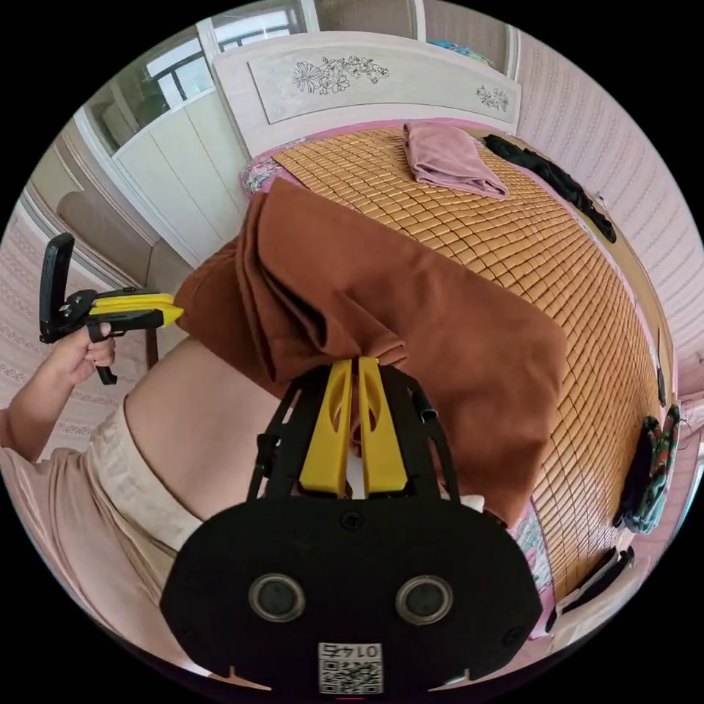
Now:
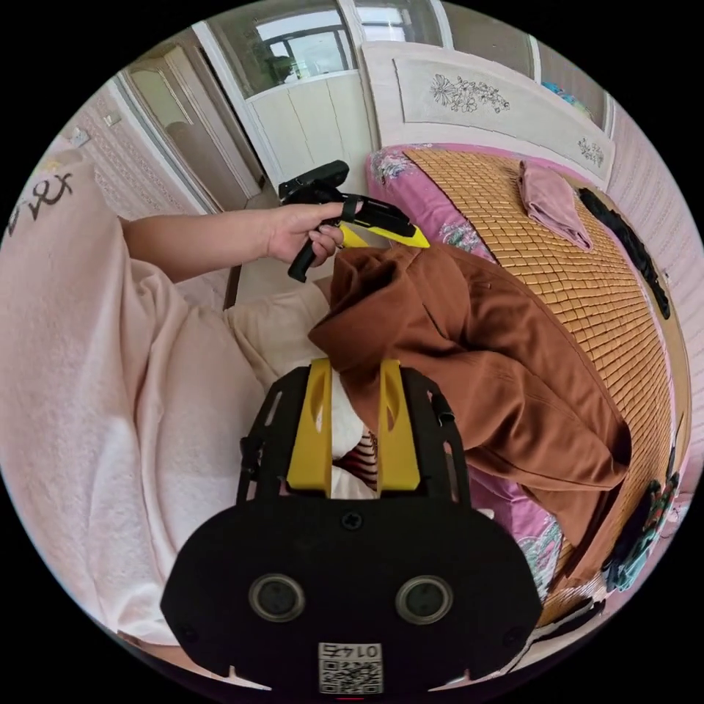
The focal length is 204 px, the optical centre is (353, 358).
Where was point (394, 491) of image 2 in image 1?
on the gripper
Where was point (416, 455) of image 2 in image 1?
on the gripper
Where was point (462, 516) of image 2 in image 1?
on the gripper
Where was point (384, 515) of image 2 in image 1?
on the gripper
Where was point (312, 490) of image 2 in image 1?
on the gripper
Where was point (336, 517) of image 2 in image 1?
on the gripper
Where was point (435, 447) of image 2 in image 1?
on the gripper
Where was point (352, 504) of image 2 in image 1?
on the gripper
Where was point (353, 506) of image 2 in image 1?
on the gripper
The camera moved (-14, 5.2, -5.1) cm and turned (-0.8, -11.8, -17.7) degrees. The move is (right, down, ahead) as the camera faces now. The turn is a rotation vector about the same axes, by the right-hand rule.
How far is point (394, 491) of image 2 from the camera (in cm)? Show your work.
In image 1: it moves with the camera, so can't triangulate
Depth ≈ 5.7 cm
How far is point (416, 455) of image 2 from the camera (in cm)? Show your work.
In image 1: it moves with the camera, so can't triangulate
Depth ≈ 6.6 cm
